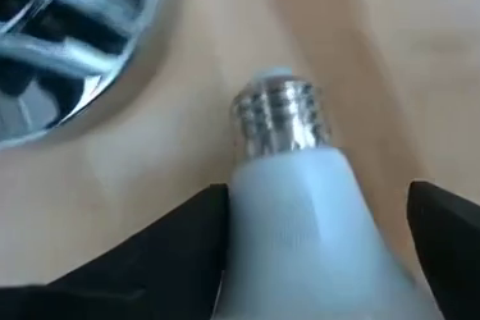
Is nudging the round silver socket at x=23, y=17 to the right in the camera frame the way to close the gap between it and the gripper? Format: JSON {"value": "yes"}
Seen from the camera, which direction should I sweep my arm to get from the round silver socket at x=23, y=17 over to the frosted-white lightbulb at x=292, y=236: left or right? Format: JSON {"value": "right"}
